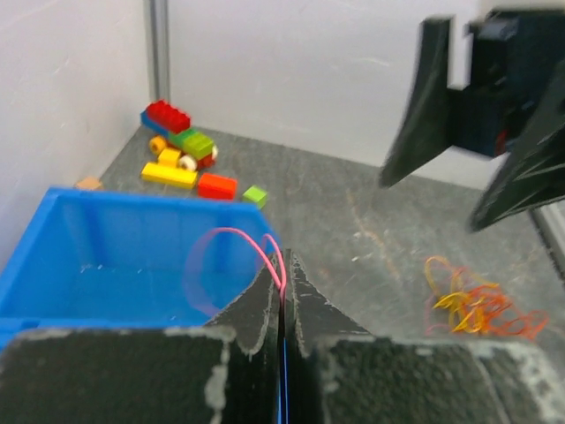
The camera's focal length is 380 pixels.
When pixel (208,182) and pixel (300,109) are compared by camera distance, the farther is pixel (300,109).
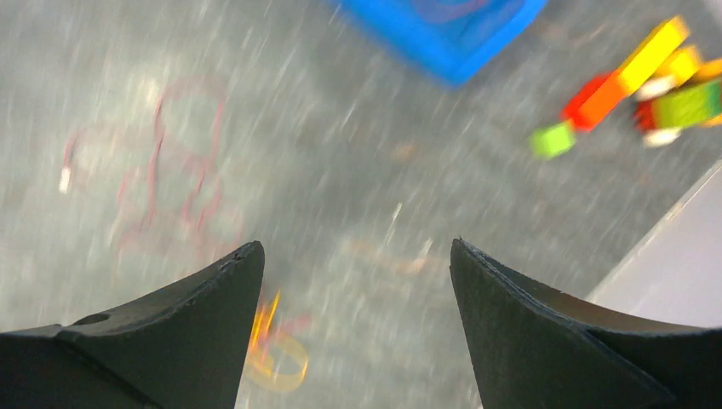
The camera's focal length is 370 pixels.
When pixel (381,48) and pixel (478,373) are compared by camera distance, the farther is pixel (381,48).
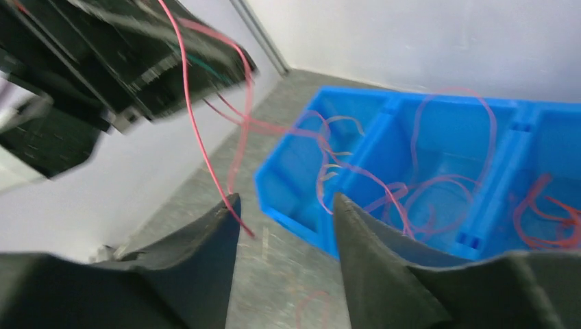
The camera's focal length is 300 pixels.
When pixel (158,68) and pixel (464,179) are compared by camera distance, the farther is pixel (464,179).
